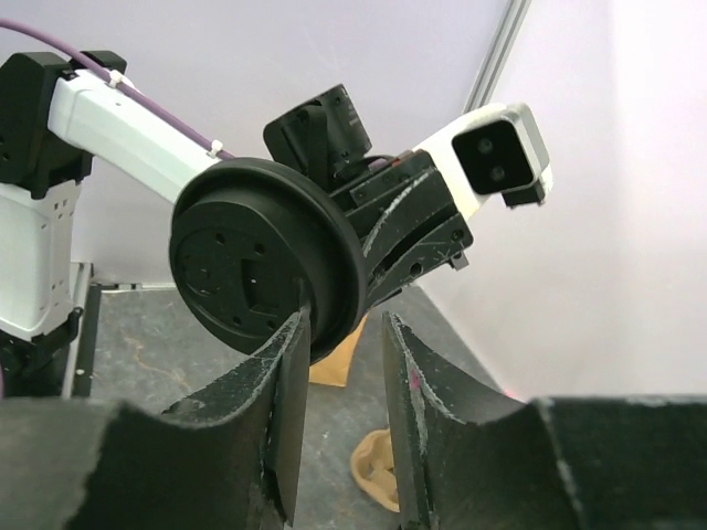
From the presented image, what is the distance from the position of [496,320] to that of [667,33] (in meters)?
0.542

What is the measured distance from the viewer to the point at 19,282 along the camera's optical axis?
1.455 feet

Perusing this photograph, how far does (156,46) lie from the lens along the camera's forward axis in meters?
0.669

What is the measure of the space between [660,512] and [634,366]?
740mm

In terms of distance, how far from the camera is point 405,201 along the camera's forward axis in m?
0.229

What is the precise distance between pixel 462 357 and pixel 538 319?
0.180 m

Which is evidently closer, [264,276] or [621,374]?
[264,276]

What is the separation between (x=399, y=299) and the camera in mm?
1018

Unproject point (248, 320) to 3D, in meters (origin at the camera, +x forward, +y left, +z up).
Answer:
(0.173, 0.041, -0.022)

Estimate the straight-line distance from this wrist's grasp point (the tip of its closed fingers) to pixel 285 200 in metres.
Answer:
0.049

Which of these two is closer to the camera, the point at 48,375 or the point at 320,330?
the point at 320,330

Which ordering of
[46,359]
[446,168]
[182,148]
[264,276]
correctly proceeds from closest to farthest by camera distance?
[264,276], [446,168], [182,148], [46,359]

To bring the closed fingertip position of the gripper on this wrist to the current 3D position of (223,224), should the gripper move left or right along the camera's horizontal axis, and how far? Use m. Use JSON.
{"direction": "left", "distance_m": 0.044}

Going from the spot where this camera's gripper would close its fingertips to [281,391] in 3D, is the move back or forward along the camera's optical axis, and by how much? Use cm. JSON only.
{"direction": "back", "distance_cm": 6.5}

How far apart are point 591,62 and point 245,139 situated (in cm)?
60.9

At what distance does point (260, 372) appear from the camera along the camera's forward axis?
94 millimetres

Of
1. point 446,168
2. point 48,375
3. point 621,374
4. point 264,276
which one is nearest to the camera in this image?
point 264,276

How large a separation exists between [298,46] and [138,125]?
49.5cm

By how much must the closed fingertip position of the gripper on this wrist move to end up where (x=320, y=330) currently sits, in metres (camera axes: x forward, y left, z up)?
(0.018, 0.010, -0.004)

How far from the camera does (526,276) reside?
32.26 inches

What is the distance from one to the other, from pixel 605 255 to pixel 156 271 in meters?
0.838

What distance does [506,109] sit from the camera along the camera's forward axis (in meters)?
0.233

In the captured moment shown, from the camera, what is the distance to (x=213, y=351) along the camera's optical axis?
0.732 meters

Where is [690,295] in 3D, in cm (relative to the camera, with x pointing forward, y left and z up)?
(57.6, -45.8, -3.9)

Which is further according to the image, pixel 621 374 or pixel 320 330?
pixel 621 374

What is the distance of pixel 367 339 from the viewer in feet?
2.837

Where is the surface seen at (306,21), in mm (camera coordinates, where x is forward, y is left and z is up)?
(723, 76, 413)
